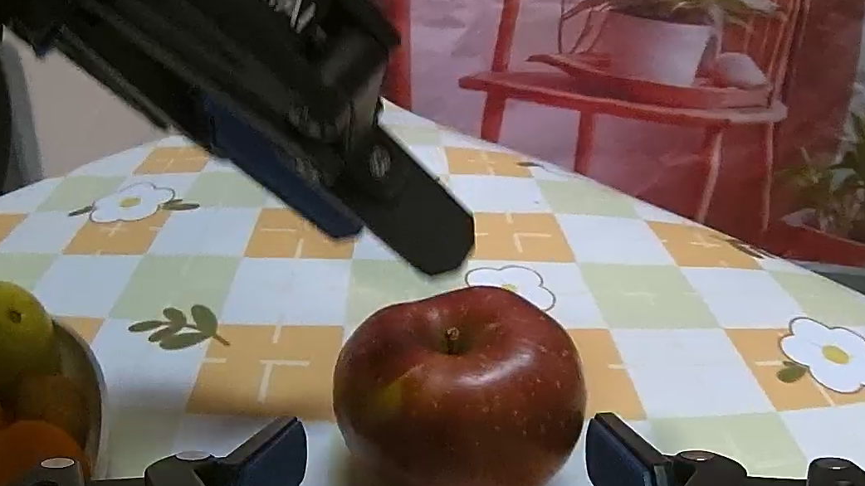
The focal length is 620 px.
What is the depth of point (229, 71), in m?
0.082
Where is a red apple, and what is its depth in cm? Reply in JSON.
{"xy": [458, 394], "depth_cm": 14.3}
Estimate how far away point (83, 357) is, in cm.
18.4
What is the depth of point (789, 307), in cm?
27.4
